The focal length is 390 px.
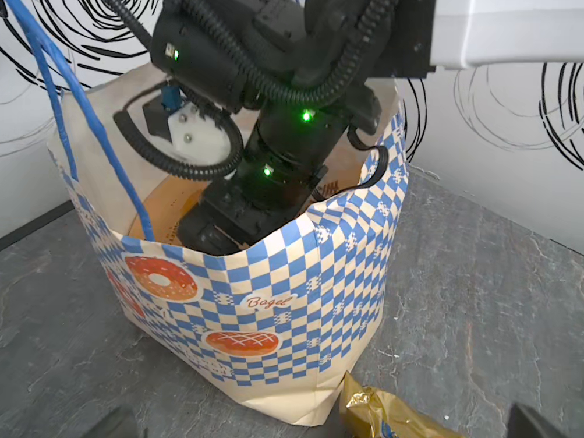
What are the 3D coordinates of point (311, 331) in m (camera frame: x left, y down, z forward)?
(-0.015, 0.078, 0.294)

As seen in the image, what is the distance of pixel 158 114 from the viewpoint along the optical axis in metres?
0.30

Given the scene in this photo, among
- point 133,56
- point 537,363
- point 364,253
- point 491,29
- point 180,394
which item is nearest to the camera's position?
point 491,29

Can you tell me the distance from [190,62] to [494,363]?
1.489 feet

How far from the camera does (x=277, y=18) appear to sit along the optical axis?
0.22 meters

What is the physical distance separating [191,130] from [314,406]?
267 millimetres

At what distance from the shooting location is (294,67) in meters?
0.21

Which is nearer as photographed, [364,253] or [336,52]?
[336,52]

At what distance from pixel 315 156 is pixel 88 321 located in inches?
13.85

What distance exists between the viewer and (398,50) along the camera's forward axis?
19.3 cm

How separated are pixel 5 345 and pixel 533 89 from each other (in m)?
0.76

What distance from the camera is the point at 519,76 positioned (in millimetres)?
571

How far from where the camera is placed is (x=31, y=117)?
531 millimetres

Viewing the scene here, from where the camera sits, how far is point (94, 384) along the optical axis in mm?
420

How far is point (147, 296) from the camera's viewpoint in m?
0.27

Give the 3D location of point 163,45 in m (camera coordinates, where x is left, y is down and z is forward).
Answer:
(0.074, -0.096, 0.232)

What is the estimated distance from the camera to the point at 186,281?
235mm

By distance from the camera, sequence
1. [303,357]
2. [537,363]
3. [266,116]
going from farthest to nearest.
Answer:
[537,363], [303,357], [266,116]

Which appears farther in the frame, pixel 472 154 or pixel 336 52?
pixel 472 154

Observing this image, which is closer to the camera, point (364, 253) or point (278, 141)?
point (278, 141)

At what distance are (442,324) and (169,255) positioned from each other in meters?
0.39

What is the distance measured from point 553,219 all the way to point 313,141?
608 millimetres

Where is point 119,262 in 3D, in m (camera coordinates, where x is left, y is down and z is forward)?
(0.109, 0.025, 0.261)
